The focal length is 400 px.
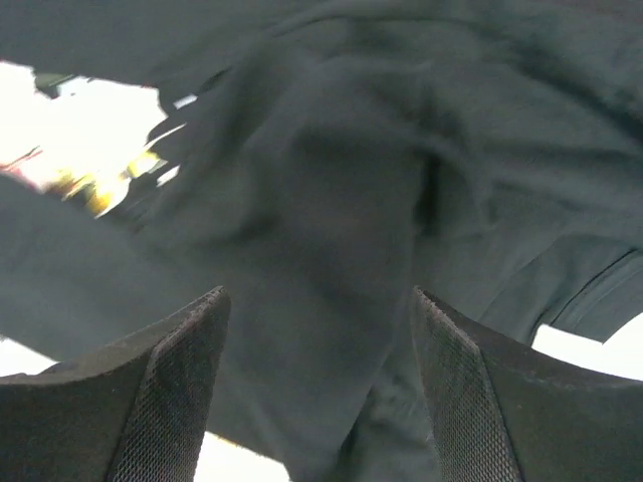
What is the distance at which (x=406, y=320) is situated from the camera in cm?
21.7

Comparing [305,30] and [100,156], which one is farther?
[100,156]

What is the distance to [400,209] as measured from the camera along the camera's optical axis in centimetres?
19.9

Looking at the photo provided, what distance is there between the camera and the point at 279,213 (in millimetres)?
203

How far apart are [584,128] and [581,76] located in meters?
0.023

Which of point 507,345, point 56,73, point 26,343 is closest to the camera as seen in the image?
point 507,345

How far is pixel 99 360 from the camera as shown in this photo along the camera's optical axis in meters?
0.080

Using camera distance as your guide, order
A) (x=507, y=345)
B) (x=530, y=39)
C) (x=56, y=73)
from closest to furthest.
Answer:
(x=507, y=345) < (x=530, y=39) < (x=56, y=73)

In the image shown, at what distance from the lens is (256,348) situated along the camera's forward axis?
228 millimetres

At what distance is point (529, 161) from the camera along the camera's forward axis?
7.51 inches

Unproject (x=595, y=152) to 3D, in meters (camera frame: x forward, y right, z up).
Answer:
(0.187, 0.131, 0.045)

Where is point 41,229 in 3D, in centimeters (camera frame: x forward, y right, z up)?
(22.8, -16.4, 0.9)

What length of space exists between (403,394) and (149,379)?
7.10 inches

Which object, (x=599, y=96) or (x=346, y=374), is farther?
(x=346, y=374)

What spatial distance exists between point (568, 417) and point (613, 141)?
183mm

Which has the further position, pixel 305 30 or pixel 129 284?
pixel 129 284

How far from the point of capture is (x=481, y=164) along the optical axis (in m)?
0.192

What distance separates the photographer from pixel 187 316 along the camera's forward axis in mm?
111

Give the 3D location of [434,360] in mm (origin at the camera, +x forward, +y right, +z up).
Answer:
(117, 33, -34)

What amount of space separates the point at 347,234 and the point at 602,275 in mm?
134

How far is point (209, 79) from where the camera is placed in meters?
0.197

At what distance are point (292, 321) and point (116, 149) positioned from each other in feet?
0.437

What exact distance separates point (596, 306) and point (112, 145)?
0.270 metres
